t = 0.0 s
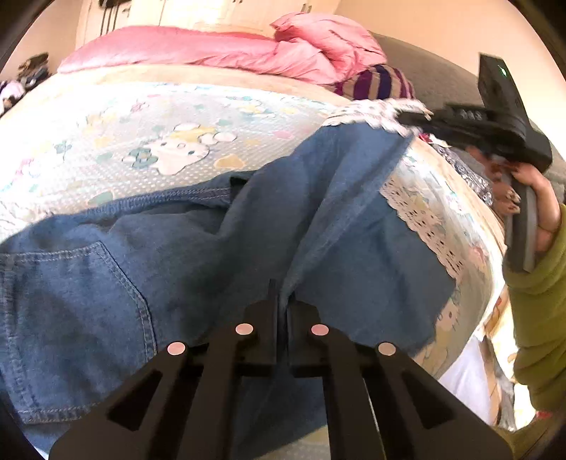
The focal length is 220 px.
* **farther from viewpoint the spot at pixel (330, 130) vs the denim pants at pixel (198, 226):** spot at pixel (330, 130)
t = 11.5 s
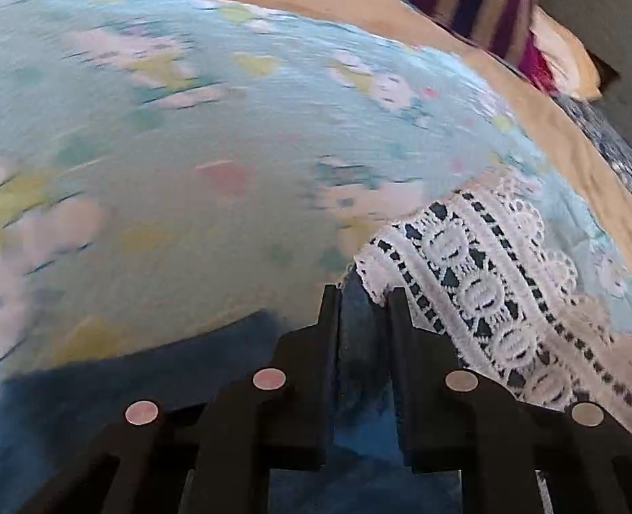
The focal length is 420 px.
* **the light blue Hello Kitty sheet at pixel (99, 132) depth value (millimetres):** 195
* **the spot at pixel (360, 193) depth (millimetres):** 267
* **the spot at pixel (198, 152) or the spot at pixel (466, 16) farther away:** spot at pixel (466, 16)
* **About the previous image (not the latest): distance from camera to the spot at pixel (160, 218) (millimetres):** 133
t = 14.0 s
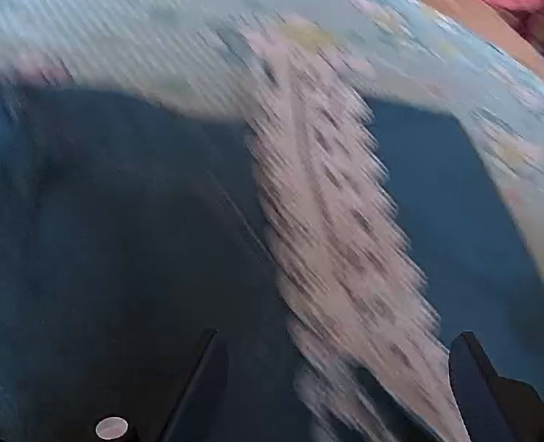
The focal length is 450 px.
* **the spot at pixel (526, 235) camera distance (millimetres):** 290
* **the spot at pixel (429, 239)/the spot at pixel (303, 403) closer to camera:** spot at pixel (303, 403)
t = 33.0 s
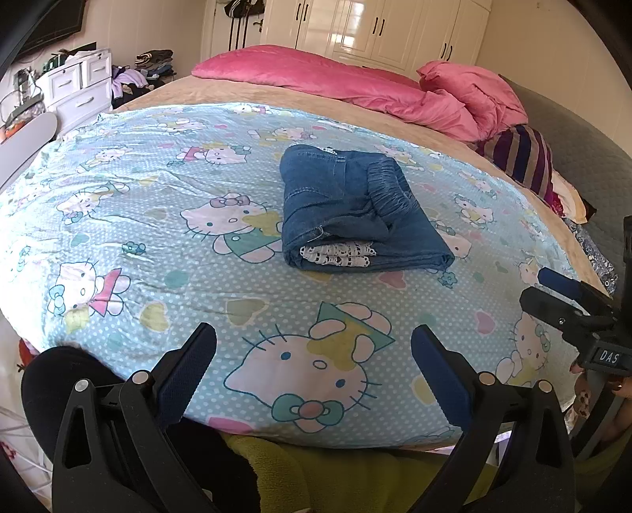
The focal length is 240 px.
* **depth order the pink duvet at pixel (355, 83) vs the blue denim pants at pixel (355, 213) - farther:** pink duvet
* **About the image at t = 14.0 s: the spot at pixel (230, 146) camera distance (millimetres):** 202
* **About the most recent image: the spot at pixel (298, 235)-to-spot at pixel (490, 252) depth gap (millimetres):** 100
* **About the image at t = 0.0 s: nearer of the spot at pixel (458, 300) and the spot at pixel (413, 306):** spot at pixel (413, 306)
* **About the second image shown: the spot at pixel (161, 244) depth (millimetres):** 181
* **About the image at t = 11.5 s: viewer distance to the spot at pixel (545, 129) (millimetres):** 585
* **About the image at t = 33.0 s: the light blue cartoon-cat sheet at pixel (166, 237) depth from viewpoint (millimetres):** 211
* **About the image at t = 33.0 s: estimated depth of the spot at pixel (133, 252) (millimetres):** 189
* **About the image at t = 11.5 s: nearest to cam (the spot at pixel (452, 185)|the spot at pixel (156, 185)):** spot at pixel (156, 185)
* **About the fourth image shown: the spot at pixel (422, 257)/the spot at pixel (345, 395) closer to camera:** spot at pixel (345, 395)
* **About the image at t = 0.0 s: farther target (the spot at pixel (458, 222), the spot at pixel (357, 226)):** spot at pixel (458, 222)
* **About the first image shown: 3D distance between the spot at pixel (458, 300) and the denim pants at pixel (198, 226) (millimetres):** 286
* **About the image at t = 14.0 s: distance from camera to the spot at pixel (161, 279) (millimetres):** 147
